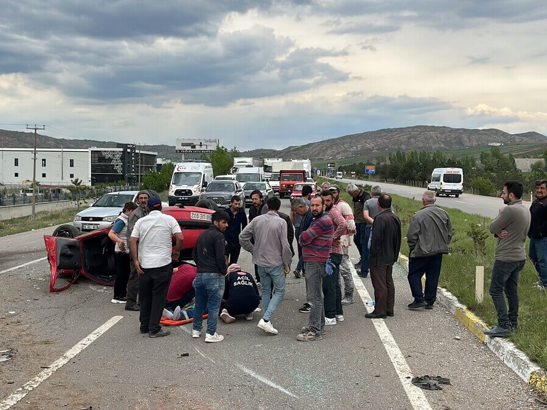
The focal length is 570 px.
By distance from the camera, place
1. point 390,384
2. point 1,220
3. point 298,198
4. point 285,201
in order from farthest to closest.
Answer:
point 285,201, point 1,220, point 298,198, point 390,384

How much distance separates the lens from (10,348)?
663 cm

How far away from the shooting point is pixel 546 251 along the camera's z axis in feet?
30.7

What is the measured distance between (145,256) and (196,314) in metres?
0.99

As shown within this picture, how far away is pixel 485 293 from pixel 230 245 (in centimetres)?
425

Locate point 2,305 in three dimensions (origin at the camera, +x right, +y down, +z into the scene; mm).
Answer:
(-4340, 1608, 8879)

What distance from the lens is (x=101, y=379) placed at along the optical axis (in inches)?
219

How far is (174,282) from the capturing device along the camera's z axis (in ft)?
27.8

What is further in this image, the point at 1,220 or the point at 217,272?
the point at 1,220

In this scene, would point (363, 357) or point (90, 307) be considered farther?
point (90, 307)

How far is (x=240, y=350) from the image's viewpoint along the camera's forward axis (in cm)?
663

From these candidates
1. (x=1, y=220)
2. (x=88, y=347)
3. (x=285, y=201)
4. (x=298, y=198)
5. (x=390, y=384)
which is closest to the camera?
(x=390, y=384)

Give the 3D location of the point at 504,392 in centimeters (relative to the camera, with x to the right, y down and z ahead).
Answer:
(221, 179, 552)

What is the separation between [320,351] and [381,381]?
1127 mm

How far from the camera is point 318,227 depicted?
277 inches

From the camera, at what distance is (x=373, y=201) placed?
36.6 feet

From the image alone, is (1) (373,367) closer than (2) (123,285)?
Yes

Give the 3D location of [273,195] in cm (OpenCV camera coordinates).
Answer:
(-1, -12, 769)

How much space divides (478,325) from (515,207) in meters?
1.68

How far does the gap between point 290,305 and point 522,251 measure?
3.65 m

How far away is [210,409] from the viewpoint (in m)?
4.84

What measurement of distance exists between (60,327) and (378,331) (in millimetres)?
4309

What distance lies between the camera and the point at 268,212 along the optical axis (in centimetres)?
748
